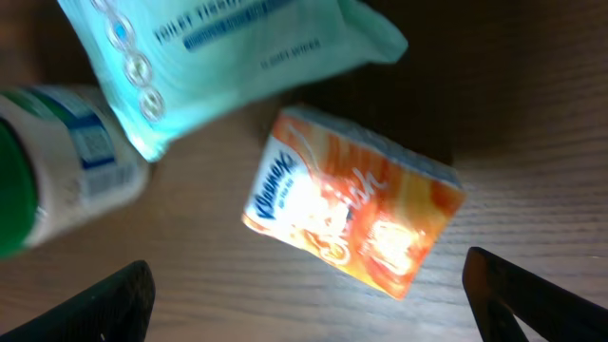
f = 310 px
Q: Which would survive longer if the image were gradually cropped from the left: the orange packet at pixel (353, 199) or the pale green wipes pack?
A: the orange packet
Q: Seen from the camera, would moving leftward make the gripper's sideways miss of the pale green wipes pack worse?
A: no
